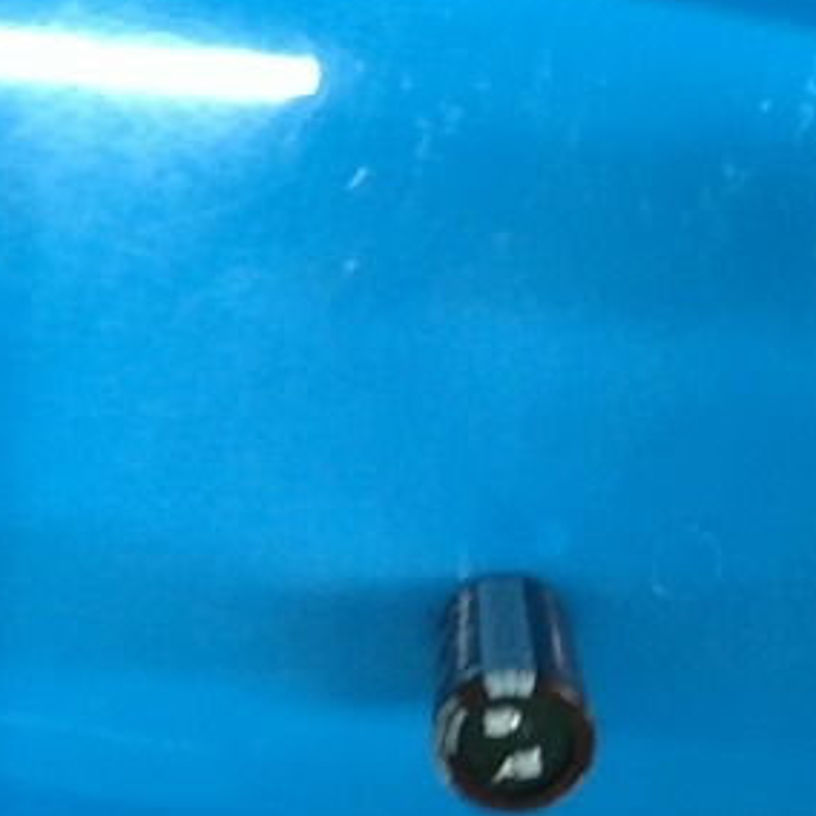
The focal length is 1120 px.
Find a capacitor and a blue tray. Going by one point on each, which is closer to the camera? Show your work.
Capacitor: at (512, 693), depth ≈ 19.9 cm
Blue tray: at (102, 372), depth ≈ 22.7 cm
Depths: 19.9 < 22.7
Closer to the camera: capacitor
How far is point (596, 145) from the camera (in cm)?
21.4
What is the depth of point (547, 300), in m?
0.223
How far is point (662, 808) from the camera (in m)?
0.261
